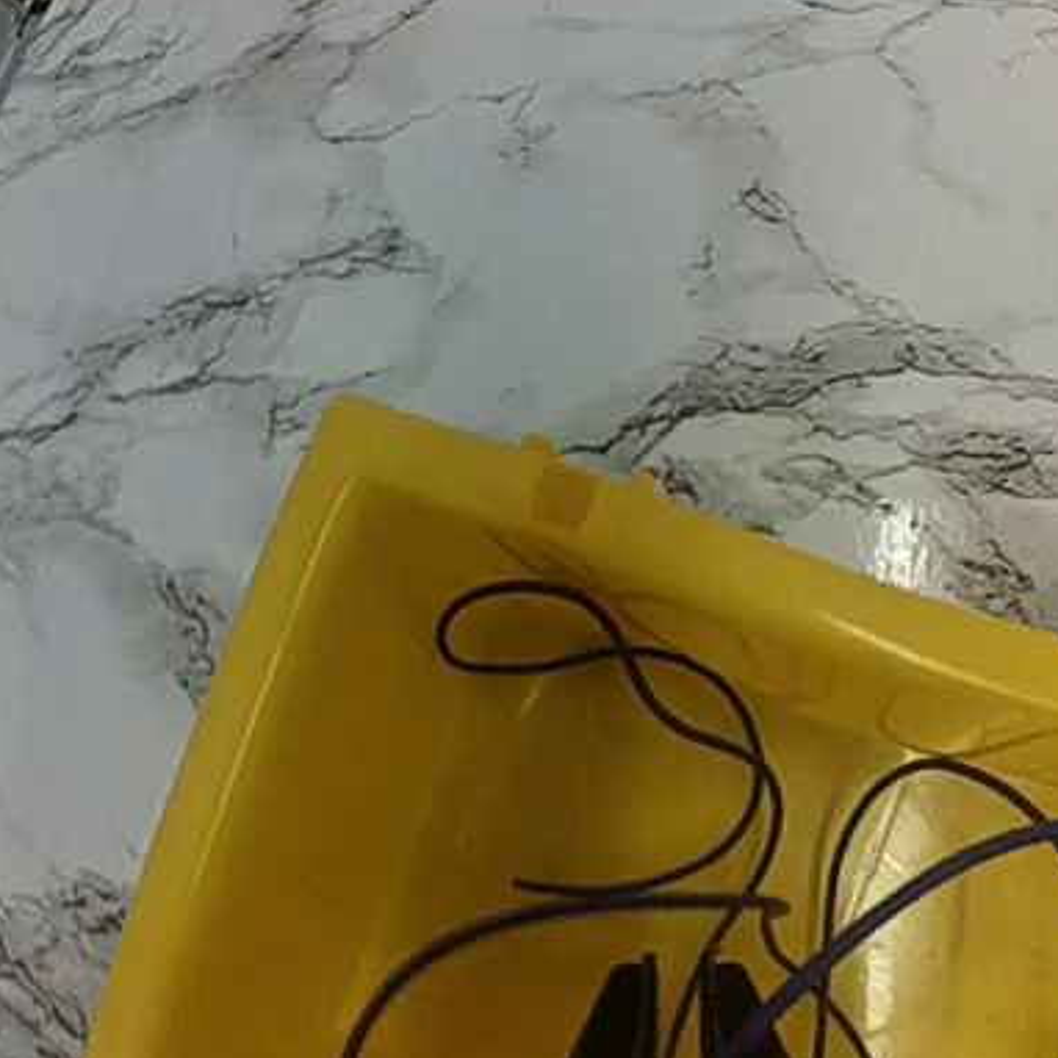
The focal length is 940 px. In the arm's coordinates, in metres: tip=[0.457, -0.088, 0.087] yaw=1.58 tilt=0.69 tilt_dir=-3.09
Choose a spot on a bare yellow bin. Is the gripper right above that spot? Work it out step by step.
Bare yellow bin: at (366, 790)
Going straight down, the gripper lands at: (695, 900)
Error right in the picture ≈ -0.054 m
Error up in the picture ≈ 0.021 m
Picture right, in the arm's axes = (cos(yaw), sin(yaw)) = (cos(1.58), sin(1.58)) = (-0.009, 1.000)
Picture up, in the arm's axes = (-sin(yaw), cos(yaw)) = (-1.000, -0.009)
Move = error right × picture right + error up × picture up = -0.054 × (-0.009, 1.000) + 0.021 × (-1.000, -0.009) = (-0.021, -0.054) m
New position = tip + move = (0.457, -0.088) + (-0.021, -0.054) = (0.436, -0.142) m
Length of the move = √((-0.021)² + (-0.054)²) = 0.058 m
Lined up (within 0.02 m)? 0.058 ≥ 0.02, so no
